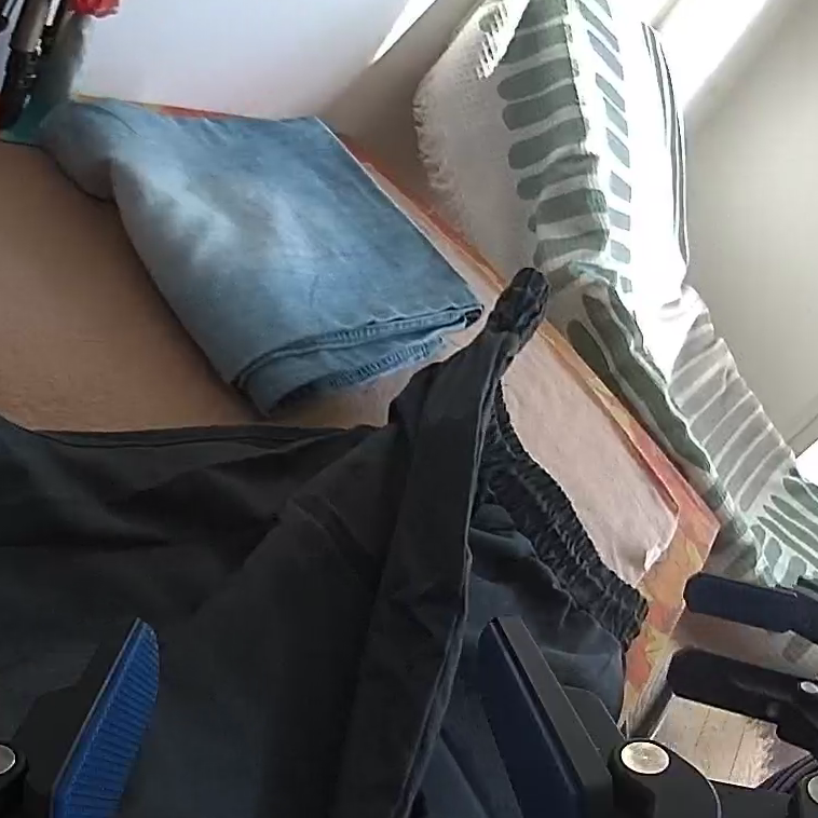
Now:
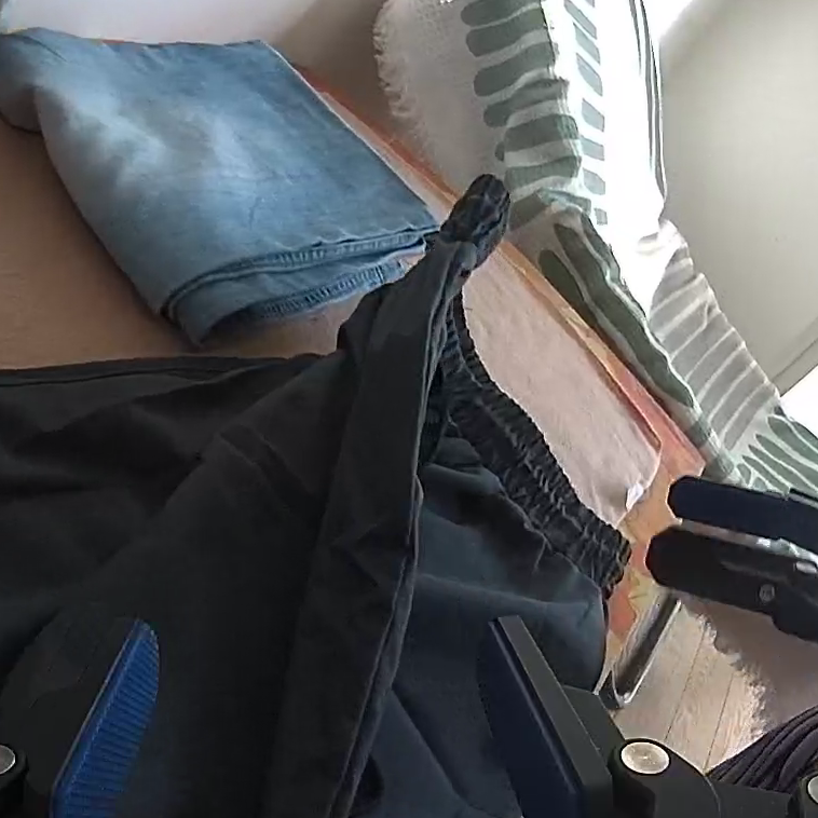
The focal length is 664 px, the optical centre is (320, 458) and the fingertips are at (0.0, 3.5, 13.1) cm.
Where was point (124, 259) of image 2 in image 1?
[199, 333]
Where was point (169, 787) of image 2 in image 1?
[251, 805]
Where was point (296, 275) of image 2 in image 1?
[352, 352]
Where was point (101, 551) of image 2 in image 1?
[188, 603]
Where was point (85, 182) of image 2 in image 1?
[162, 258]
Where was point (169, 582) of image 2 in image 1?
[247, 629]
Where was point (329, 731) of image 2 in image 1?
[389, 759]
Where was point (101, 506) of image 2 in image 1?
[184, 561]
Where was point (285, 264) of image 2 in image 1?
[343, 342]
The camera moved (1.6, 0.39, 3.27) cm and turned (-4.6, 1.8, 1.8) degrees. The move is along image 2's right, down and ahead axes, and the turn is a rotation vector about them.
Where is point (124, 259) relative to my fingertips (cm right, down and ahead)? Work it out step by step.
Same point in image 1: (199, 333)
Lens distortion: too large to triangulate
Depth ~ 29.1 cm
Right of the camera ~ -9.1 cm
Down from the camera ~ -9.3 cm
From the fingertips = (right, down, depth) - fingertips = (-9.1, -9.3, 29.1) - (0.0, 3.5, 13.1) = (-9.1, -12.8, 16.0) cm
Would the fingertips close on that exact spot? no
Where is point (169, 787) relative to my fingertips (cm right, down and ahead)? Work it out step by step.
Same point in image 1: (251, 805)
Lens distortion: too large to triangulate
Depth ~ 15.7 cm
Right of the camera ~ -4.0 cm
Down from the camera ~ 8.7 cm
From the fingertips = (right, down, depth) - fingertips = (-4.0, 8.7, 15.7) - (0.0, 3.5, 13.1) = (-4.0, 5.2, 2.6) cm
Would the fingertips close on that exact spot? no
